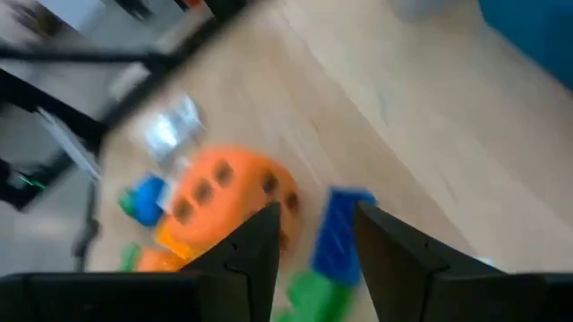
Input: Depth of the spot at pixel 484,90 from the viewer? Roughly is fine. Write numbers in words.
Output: Twenty-two centimetres.
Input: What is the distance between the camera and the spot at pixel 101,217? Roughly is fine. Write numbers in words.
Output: Forty-five centimetres.
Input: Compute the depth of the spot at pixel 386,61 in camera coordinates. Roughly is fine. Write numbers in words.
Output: Twenty-eight centimetres.
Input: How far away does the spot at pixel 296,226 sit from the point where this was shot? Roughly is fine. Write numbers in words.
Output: Twenty-five centimetres.
